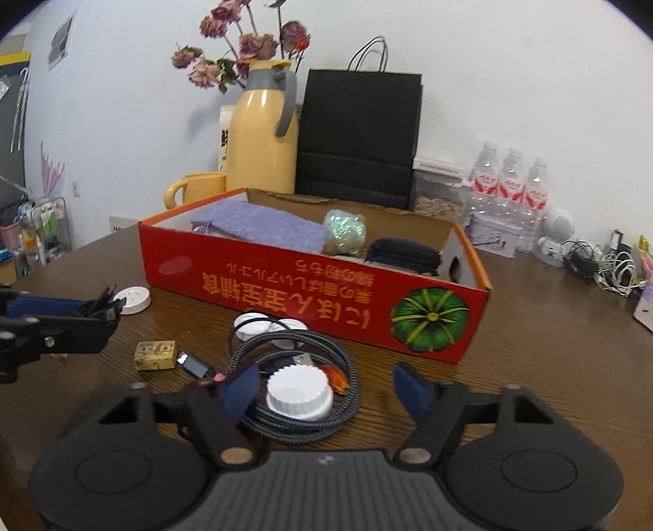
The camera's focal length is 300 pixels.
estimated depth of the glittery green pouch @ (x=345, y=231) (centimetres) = 38.6
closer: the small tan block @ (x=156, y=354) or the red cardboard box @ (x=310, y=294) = small tan block
